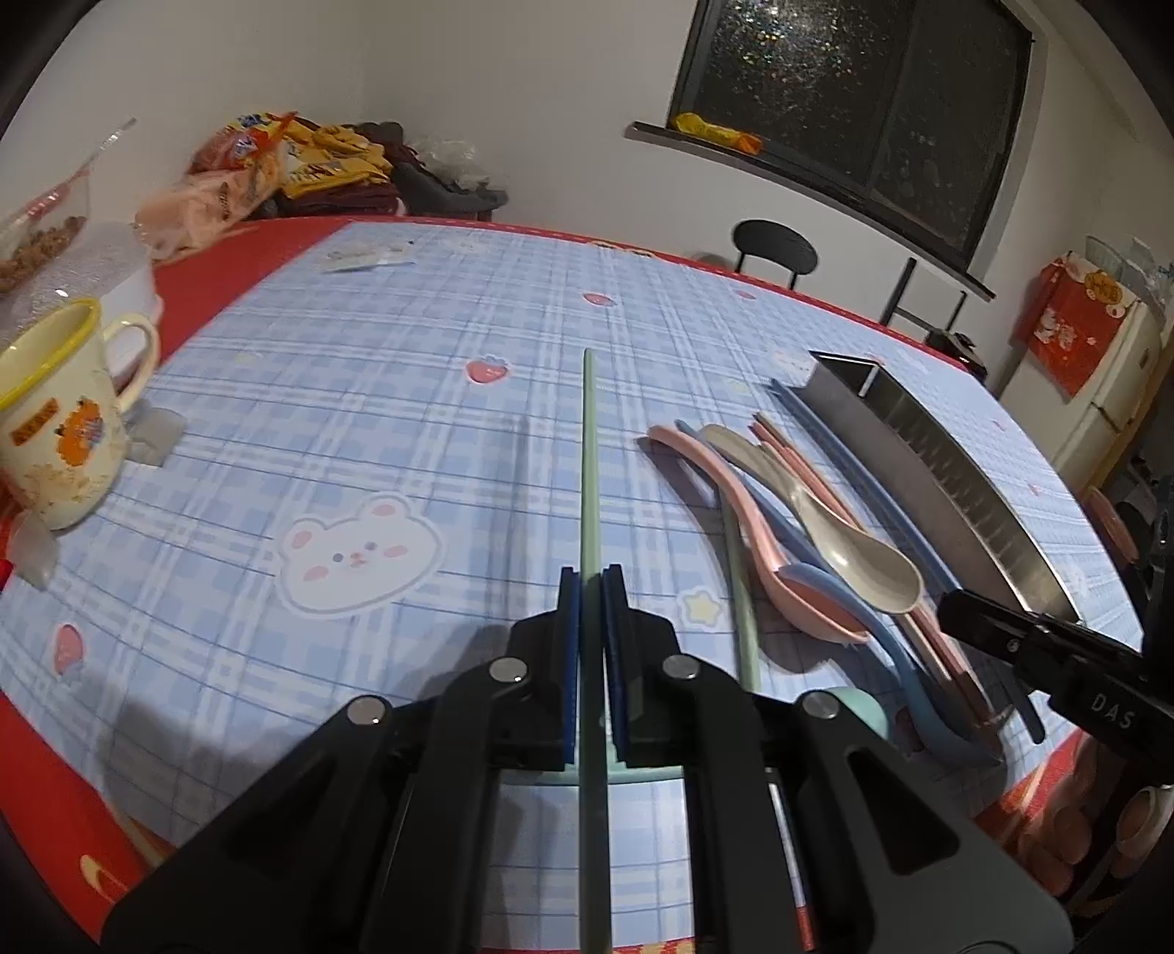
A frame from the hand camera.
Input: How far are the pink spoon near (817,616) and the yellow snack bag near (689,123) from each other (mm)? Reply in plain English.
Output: They're about 1285 millimeters apart.
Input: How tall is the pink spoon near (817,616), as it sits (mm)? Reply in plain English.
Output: Its top is 20 millimeters up.
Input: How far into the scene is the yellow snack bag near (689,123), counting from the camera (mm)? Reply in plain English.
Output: Roughly 937 millimeters.
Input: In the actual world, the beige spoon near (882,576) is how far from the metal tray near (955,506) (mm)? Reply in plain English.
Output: Around 73 millimeters, point to point.
